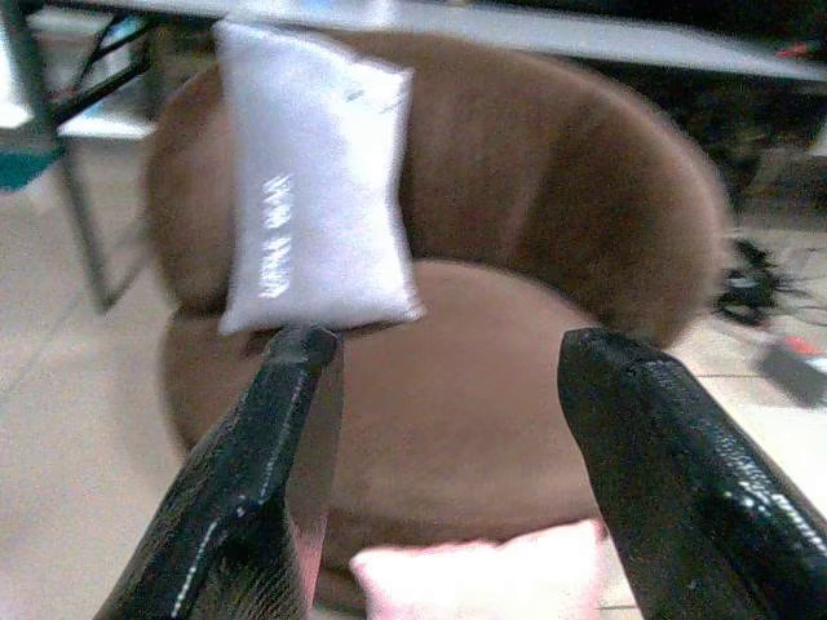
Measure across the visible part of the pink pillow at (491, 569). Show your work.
Physical span ≈ 26.7 cm
Edges: (350, 569), (607, 569)
Span in pixels = 607 − 350 = 257 px
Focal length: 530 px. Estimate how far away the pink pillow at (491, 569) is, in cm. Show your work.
Distance from the camera = focal length × physical span ÷ span in pixels = 530 × 26.7 ÷ 257 = 55.1 cm
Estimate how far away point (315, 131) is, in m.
0.65
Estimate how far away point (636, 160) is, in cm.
79.9
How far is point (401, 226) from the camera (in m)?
0.91
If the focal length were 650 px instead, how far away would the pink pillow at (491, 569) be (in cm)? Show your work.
Distance from the camera = focal length × physical span ÷ span in pixels = 650 × 26.7 ÷ 257 = 67.5 cm
